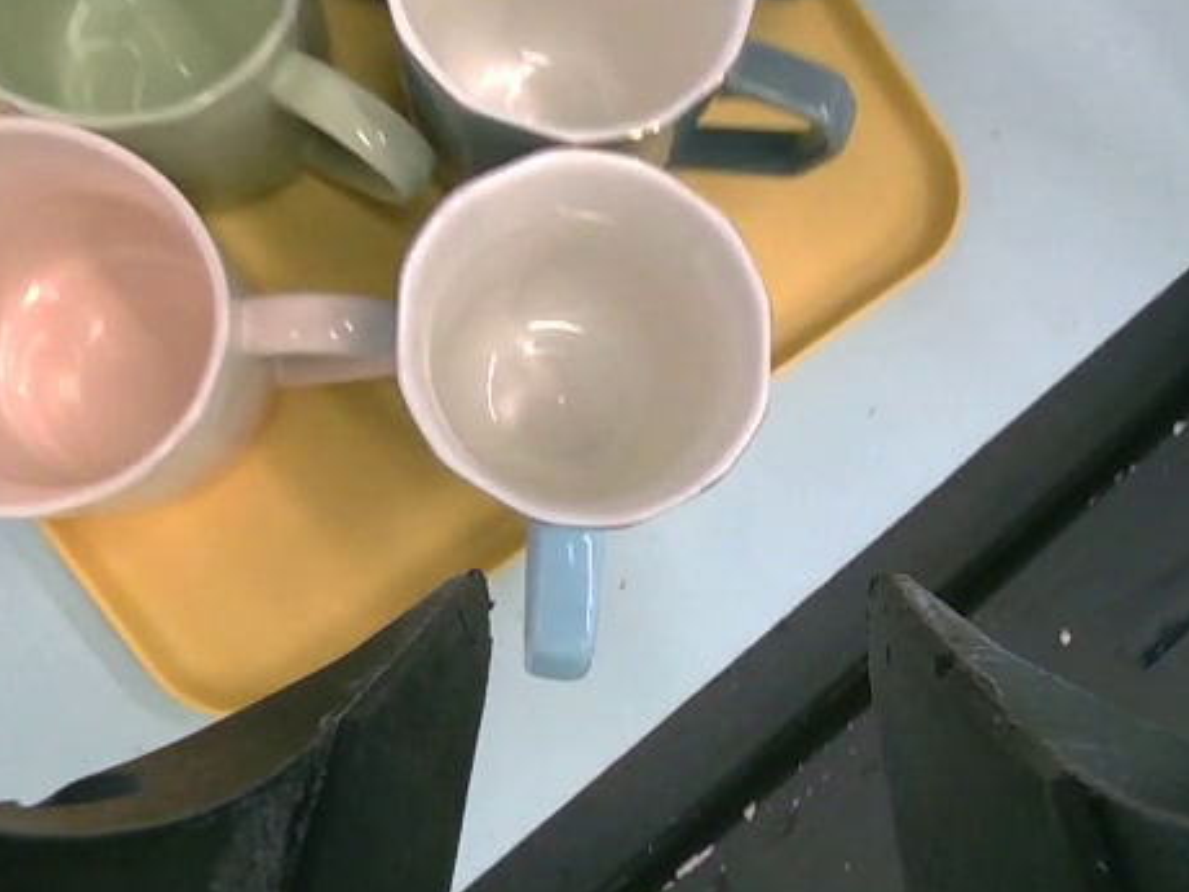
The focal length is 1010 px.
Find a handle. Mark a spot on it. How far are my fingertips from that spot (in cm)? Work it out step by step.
Where the fingertips would meet: pixel (676, 593), depth: about 14.9 cm
Handle: pixel (562, 557), depth: about 22.5 cm
Ahead = object depth - fingertip depth = 22.5 - 14.9 = 7.6 cm
Right of the fingertips: about -2.6 cm
Down from the fingertips: about 0.1 cm
Distance = sqrt(ahead^2 + right^2 + down^2) = sqrt(7.6^2 + (-2.6)^2 + 0.1^2) = 8.0 cm
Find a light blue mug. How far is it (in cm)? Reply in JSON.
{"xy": [585, 311], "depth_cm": 28.0}
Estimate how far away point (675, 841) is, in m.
0.332
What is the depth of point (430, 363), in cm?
22.3
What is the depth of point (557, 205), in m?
0.226
